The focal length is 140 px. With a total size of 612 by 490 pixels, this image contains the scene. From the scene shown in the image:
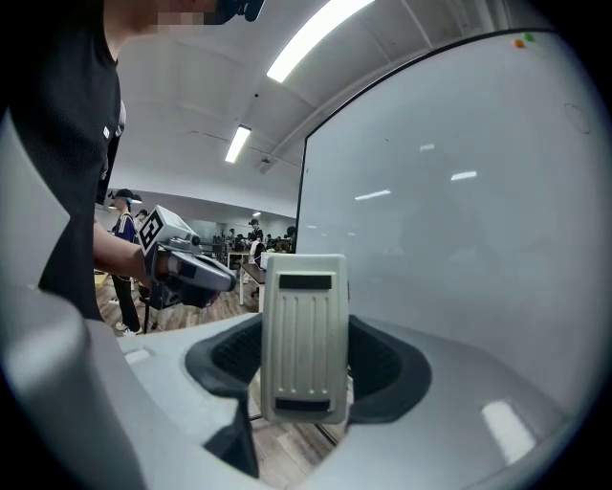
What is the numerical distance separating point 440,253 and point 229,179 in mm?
4757

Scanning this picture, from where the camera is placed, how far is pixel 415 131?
0.23 meters

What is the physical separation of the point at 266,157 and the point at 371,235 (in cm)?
416.1

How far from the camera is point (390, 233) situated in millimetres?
284

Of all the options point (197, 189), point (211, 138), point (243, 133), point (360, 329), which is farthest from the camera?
point (197, 189)

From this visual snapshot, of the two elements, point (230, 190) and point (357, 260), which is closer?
point (357, 260)

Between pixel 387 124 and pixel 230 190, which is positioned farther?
pixel 230 190

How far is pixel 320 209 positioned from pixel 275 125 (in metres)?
3.10

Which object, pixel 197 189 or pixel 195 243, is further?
pixel 197 189

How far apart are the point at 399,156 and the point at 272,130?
3.36m

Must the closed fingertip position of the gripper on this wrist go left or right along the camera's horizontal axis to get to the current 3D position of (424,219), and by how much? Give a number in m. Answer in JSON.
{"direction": "right", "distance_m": 0.226}

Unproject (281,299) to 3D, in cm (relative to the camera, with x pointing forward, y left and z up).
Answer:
(8.2, 1.5, -3.2)

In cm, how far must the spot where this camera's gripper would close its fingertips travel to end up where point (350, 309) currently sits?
29.7

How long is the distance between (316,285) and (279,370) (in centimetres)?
5.7

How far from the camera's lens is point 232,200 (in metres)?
3.95

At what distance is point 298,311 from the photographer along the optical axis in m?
0.08

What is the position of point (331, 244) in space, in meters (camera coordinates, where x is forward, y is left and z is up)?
(0.441, -0.075, 0.000)

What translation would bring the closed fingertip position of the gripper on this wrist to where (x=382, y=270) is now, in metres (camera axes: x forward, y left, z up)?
(0.185, -0.173, -0.003)

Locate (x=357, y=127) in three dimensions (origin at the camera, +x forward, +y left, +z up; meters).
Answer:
(0.369, -0.158, 0.369)

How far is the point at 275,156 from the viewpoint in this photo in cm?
315.6

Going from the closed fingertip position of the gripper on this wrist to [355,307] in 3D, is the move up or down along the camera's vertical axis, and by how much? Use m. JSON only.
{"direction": "down", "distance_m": 0.107}

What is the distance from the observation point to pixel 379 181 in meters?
0.31

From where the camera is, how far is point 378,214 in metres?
0.31

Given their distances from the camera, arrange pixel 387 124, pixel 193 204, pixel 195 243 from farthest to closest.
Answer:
pixel 193 204, pixel 387 124, pixel 195 243

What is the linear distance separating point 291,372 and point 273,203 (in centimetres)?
496.3

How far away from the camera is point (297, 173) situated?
444.5 cm

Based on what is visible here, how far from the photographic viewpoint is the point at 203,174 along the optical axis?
3.31 metres
